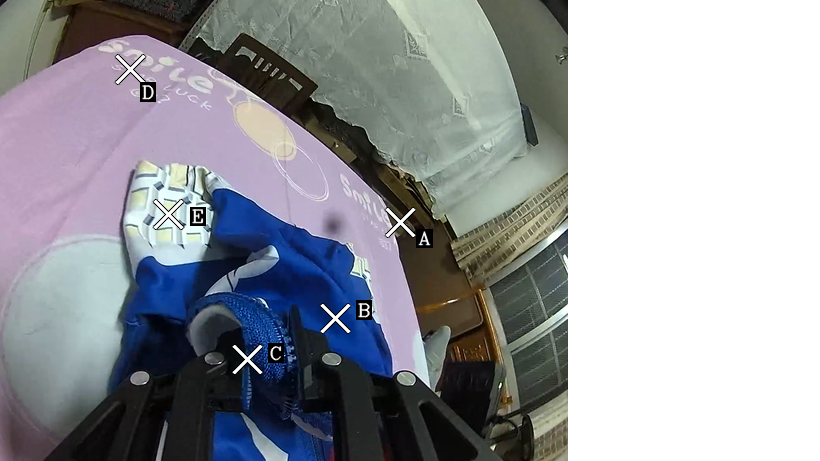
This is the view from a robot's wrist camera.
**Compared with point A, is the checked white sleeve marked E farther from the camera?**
no

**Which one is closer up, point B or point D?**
point B

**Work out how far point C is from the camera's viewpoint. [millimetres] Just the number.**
82

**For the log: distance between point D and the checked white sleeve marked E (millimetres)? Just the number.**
293

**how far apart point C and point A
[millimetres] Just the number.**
1737

